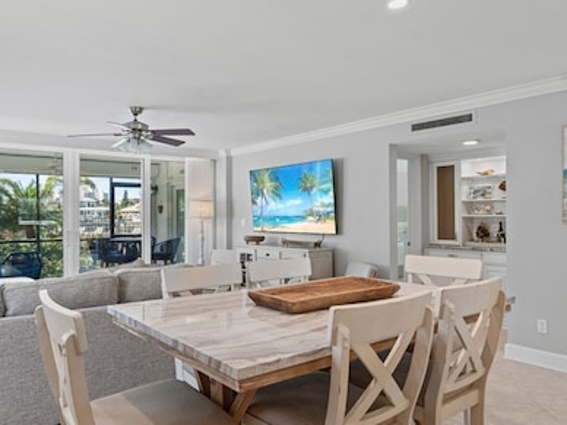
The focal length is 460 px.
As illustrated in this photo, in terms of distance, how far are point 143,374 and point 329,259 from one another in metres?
3.44

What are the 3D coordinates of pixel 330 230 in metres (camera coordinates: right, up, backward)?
(0.56, -0.22, -5.86)

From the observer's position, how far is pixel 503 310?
6.61ft

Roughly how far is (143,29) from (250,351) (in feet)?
6.84

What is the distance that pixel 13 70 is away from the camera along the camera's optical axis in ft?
10.6

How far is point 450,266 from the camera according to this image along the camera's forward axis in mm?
2840

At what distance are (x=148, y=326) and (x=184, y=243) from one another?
5712 mm

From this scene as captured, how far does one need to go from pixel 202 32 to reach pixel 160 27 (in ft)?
0.85

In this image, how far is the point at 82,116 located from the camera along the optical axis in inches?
186

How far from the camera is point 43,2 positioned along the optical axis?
2240 mm

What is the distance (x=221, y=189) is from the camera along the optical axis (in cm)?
744

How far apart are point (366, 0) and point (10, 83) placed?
2.84 m

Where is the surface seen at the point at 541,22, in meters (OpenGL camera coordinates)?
(1.43, 1.07, -2.86)

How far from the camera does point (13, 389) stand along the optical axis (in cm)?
224

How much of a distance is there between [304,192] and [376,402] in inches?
177

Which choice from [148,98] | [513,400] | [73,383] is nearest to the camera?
[73,383]

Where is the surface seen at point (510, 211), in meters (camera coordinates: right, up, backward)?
(1.95, 0.01, -4.37)

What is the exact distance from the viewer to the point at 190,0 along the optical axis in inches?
91.9

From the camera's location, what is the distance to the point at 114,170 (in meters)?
6.57

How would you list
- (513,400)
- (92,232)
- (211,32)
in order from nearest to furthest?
(211,32), (513,400), (92,232)

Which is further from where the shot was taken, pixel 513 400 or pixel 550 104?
pixel 550 104

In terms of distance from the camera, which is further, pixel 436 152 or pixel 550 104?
pixel 436 152

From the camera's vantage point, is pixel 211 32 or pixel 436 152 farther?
pixel 436 152
